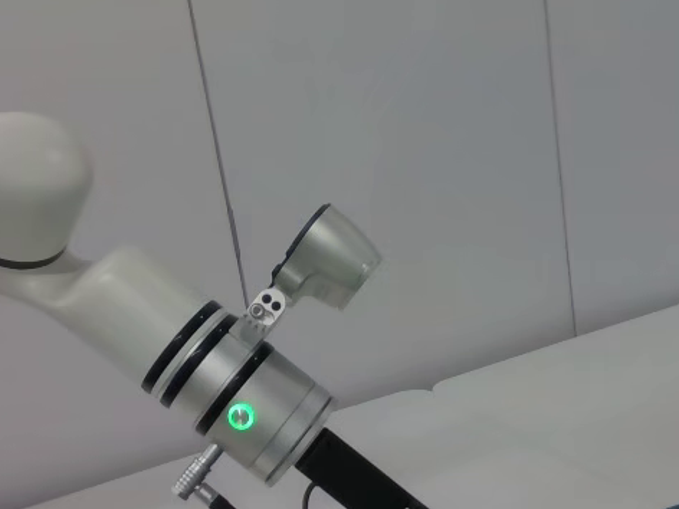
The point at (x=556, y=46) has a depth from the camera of 89.9 cm.
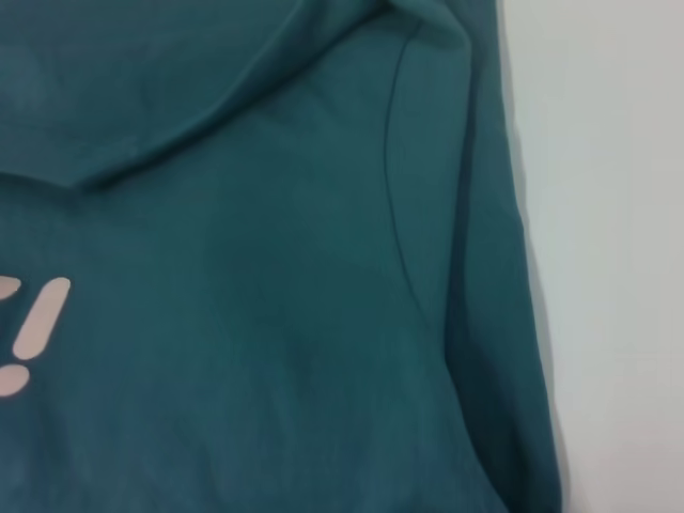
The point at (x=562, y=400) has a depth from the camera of 21.7 cm.
